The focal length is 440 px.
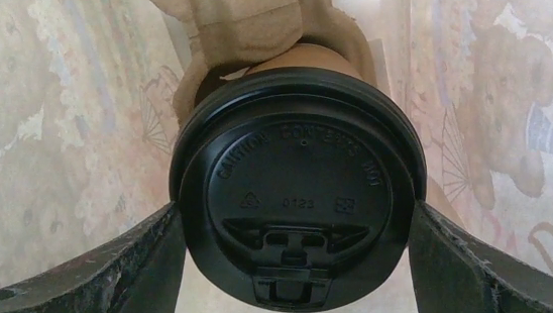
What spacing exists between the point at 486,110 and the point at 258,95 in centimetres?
19.2

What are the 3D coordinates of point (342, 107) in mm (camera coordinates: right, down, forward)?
(19, -14, 121)

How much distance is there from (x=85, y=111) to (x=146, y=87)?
35mm

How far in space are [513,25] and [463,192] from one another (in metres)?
0.109

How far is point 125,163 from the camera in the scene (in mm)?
250

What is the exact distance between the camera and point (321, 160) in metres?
0.127

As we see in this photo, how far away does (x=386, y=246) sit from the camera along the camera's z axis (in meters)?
0.140

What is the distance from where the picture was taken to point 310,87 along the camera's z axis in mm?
119

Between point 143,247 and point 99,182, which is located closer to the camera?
point 143,247

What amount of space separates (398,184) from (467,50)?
150 mm

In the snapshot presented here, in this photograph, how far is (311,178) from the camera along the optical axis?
130mm

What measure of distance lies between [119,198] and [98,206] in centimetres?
1.3

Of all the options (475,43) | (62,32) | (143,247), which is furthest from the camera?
(475,43)

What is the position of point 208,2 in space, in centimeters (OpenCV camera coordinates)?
(-2.9, -6.7, 19.1)

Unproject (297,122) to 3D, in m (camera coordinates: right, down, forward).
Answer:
(0.006, -0.009, 0.119)

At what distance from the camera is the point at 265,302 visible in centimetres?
14.5

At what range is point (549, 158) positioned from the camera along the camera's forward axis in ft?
0.923

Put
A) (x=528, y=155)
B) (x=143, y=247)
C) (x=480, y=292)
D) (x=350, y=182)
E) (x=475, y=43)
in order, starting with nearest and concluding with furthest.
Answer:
(x=480, y=292)
(x=143, y=247)
(x=350, y=182)
(x=475, y=43)
(x=528, y=155)

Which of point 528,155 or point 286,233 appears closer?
point 286,233

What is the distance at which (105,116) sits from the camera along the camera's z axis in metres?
0.238

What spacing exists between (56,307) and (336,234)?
0.287 ft

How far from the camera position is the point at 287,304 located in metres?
0.147

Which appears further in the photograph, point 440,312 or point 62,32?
point 62,32
